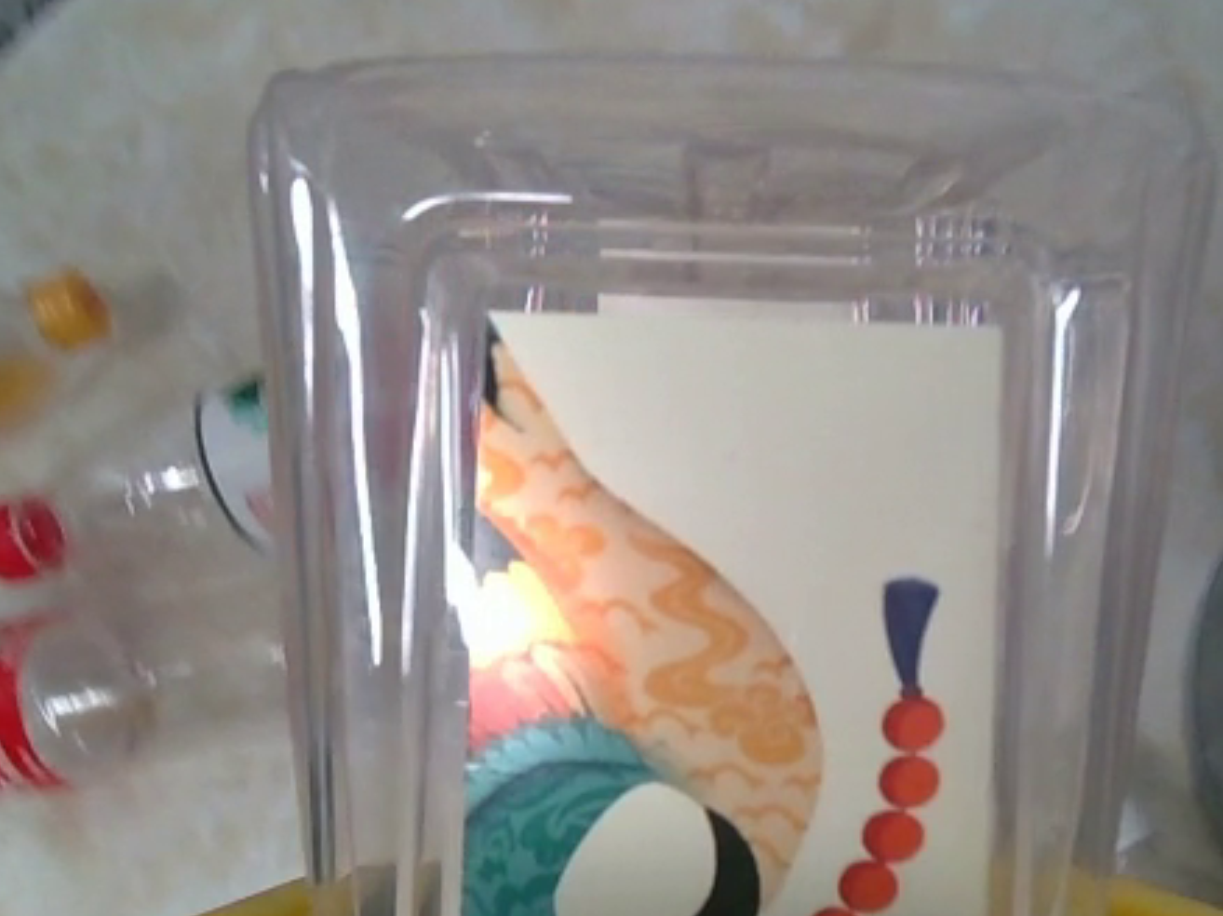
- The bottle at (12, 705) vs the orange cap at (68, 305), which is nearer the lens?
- Going with the bottle.
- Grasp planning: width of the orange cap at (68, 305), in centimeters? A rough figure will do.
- 3 cm wide.
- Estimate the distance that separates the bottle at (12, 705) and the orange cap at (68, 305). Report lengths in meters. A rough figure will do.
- 0.17 m or so.
